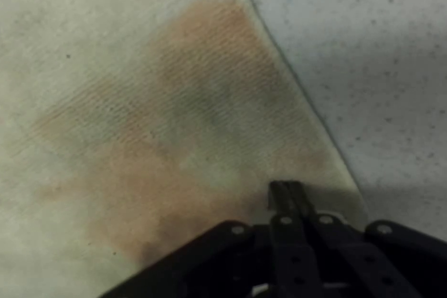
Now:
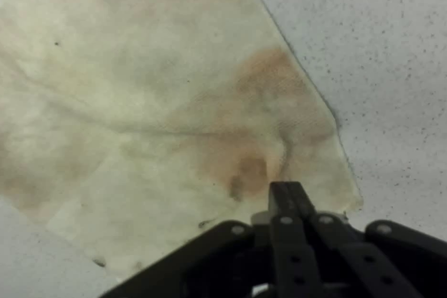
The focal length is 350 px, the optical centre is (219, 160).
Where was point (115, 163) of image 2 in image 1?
hidden
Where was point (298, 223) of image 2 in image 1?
on the gripper
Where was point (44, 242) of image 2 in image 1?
out of view
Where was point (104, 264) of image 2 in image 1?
out of view
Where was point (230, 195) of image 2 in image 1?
hidden
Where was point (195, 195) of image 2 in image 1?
hidden
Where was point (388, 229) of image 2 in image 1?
on the gripper
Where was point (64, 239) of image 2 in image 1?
out of view
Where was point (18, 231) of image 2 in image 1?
out of view
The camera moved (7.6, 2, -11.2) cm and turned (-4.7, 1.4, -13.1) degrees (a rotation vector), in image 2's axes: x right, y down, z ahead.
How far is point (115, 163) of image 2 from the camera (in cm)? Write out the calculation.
In image 1: hidden, so can't triangulate
Depth by eye ≈ 29.8 cm
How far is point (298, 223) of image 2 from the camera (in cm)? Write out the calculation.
In image 1: it moves with the camera, so can't triangulate
Depth by eye ≈ 12.6 cm
